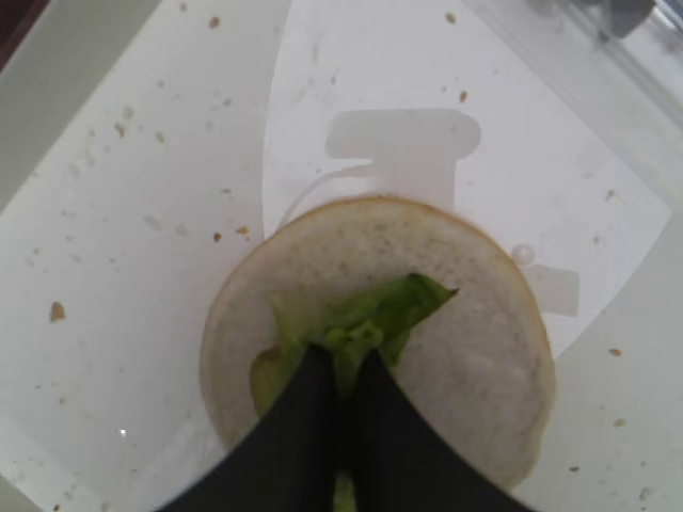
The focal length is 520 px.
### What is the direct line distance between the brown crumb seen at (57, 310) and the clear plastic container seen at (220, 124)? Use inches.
3.1 in

